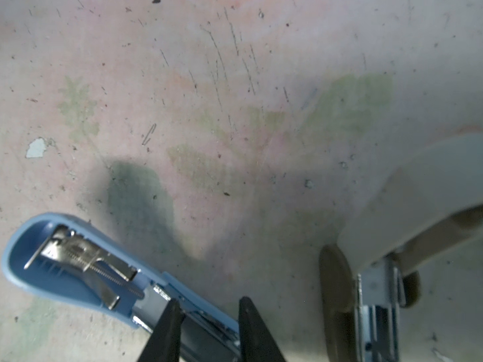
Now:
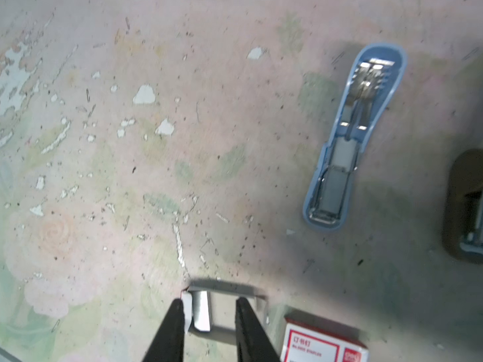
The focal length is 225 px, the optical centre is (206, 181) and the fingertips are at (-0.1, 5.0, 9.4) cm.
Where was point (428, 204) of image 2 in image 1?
[305, 314]
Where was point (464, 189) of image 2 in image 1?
[335, 304]
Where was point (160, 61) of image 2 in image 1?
out of view
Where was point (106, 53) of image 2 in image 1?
out of view
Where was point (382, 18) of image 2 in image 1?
[193, 66]
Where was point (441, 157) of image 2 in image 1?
[306, 247]
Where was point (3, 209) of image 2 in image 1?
out of view
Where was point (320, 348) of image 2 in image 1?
out of view
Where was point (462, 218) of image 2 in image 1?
[342, 339]
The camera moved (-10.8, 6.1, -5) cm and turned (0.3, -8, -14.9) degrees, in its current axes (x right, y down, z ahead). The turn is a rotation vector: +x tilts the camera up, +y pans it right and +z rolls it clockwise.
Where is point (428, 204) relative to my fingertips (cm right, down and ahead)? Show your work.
Match in image 1: (305, 314)
Lens distortion: small
Corrected for the turn = (305, 314) rotated by (-0.3, 8, 14.9) degrees = (304, 351)
Shift in y = 351 - 204 = 147 px
Pixels from centre = 351 - 181 = 170 px
Depth = (focal length × move down - pixels from centre × move ahead) / shift = (225 × 6.1 - 170 × (-5)) / 147 = (1372.5 - (-850)) / 147 = 2222.5 / 147 = 15.1 cm
Right of the camera ≈ 15.0 cm
Down from the camera ≈ 1.4 cm
Offset = (right, down, depth) - fingertips = (15.0, 1.4, 15.1) - (-0.1, 5.0, 9.4) = (15.1, -3.6, 5.7) cm
Between the fingers? no
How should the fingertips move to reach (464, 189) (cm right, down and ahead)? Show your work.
Match in image 1: (335, 304)
Lens distortion: small
Corrected for the turn = (335, 304) rotated by (-0.3, 8, 14.9) degrees = (340, 352)
Shift in y = 352 - 189 = 163 px
Pixels from centre = 352 - 181 = 171 px
Depth = (focal length × move down - pixels from centre × move ahead) / shift = (225 × 6.1 - 171 × (-5)) / 163 = (1372.5 - (-855)) / 163 = 2227.5 / 163 = 13.7 cm
Right of the camera = (x - centre x) × depth / focal length = (464 - 206) × 13.7 / 225 = 15.7 cm
Down from the camera = (y - centre y) × depth / focal length = (189 - 181) × 13.7 / 225 = 0.5 cm
Offset = (right, down, depth) - fingertips = (15.7, 0.5, 13.7) - (-0.1, 5.0, 9.4) = (15.8, -4.5, 4.3) cm
Between the fingers? no
